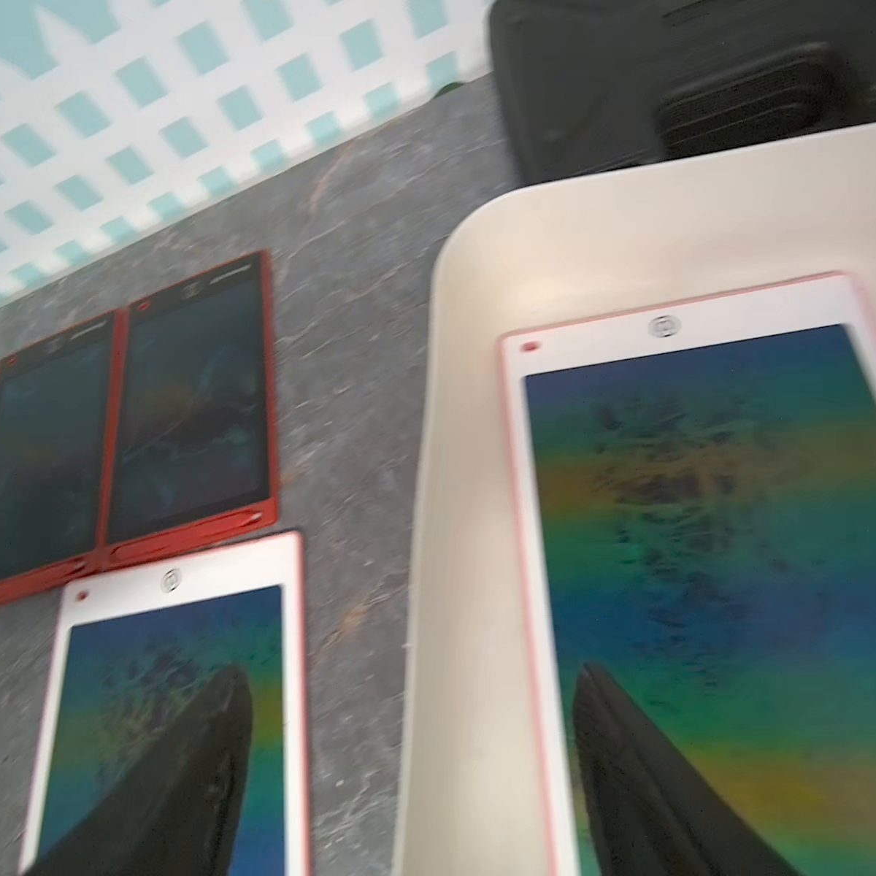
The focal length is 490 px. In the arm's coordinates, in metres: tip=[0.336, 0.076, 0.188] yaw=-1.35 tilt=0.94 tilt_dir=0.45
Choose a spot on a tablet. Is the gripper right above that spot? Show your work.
Tablet: pixel (763, 615)
Spot straight below the gripper: (522, 687)
Gap right in the image ~ 0.113 m
Gap up in the image ~ 0.029 m
Image right, in the arm's axes = (cos(yaw), sin(yaw)) = (cos(-1.35), sin(-1.35)) = (0.219, -0.976)
Image up, in the arm's axes = (-sin(yaw), cos(yaw)) = (0.976, 0.219)
Move = gap right * image right + gap up * image up = 0.113 * (0.219, -0.976) + 0.029 * (0.976, 0.219) = (0.053, -0.104) m
Goal = tip + move = (0.336, 0.076) + (0.053, -0.104) = (0.389, -0.028) m
Distance to move = sqrt(0.053**2 + (-0.104)**2) = 0.117 m
Lined up (within 0.02 m)? 0.117 >= 0.02, so no
